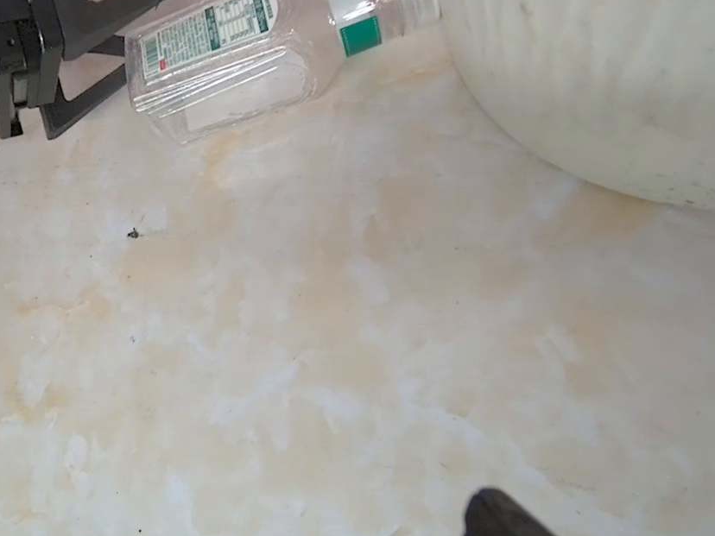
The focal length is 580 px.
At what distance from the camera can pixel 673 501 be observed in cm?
26.1

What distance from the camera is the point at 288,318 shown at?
11.82 inches

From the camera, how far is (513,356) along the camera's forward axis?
281mm

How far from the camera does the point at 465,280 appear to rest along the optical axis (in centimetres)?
29.2

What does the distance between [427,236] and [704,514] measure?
0.430 feet

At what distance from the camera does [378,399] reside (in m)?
0.28

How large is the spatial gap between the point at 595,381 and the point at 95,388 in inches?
9.30

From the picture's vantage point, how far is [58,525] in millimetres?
291

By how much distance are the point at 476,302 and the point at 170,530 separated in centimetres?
17.5

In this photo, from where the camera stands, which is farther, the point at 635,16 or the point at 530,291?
the point at 530,291

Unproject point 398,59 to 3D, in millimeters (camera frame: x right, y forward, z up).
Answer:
(20, 327, 107)

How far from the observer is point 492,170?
0.30 meters

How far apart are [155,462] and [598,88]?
244mm

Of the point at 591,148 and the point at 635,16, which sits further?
the point at 591,148

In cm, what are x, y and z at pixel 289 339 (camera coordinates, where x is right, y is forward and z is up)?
(-3.6, 29.7, -3.3)

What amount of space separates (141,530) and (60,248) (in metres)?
0.16

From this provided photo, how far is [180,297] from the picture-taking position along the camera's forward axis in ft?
1.03

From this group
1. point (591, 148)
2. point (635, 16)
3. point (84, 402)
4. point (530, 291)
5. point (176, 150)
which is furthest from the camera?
point (176, 150)

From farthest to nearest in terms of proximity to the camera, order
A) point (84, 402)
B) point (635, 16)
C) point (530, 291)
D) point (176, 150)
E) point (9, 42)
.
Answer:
1. point (176, 150)
2. point (84, 402)
3. point (530, 291)
4. point (9, 42)
5. point (635, 16)

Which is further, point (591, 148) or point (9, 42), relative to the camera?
point (591, 148)

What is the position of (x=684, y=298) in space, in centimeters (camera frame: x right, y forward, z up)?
(11.9, 27.7, -0.8)

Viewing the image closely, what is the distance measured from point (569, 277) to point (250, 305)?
14.2 cm

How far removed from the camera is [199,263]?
0.32 m
